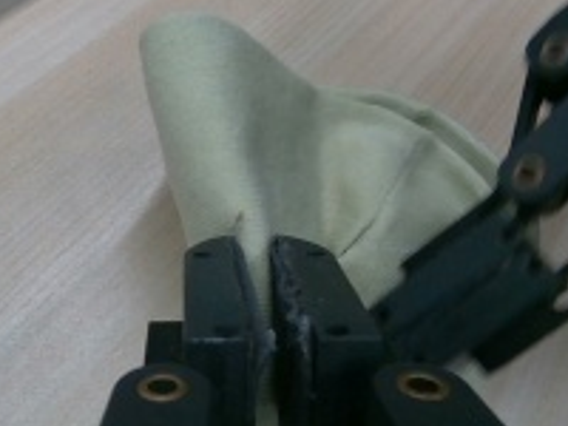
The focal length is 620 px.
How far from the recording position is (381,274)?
0.134 metres

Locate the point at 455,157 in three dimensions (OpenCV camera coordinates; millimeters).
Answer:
(40, -13, 154)

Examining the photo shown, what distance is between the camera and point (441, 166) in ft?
0.496

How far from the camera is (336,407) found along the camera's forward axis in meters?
0.070

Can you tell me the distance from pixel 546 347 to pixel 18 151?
146 millimetres

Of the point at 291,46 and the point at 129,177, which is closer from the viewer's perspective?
the point at 129,177

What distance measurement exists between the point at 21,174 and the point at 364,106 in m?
0.088

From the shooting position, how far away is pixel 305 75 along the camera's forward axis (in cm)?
19.3

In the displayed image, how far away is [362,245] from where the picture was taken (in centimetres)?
13.6

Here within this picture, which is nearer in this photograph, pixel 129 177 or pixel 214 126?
pixel 214 126

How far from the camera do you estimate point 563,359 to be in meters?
0.166

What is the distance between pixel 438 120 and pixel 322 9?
70 mm

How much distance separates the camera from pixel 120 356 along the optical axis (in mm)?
135

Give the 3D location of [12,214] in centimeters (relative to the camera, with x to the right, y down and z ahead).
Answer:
(-6.7, 0.0, 14.5)

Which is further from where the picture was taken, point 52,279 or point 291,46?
point 291,46

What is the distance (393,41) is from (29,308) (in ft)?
0.470

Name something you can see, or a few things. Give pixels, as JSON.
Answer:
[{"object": "cloth", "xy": [296, 146]}]

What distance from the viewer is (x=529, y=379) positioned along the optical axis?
16.0cm
